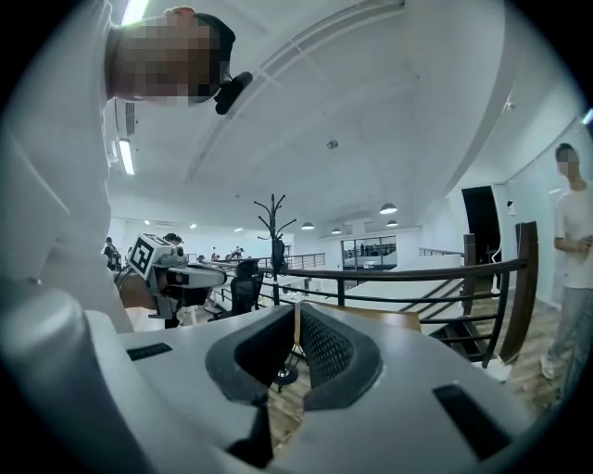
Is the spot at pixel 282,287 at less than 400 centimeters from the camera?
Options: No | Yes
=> Yes
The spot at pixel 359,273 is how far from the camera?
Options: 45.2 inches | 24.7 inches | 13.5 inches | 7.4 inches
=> 45.2 inches
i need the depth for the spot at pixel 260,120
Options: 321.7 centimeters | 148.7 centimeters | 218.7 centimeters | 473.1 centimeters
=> 218.7 centimeters
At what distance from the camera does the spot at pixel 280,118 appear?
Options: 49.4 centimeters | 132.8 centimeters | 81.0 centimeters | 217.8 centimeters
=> 217.8 centimeters
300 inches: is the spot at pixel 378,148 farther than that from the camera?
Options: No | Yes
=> No
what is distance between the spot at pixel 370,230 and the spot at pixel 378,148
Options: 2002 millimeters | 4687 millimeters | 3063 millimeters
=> 4687 millimeters
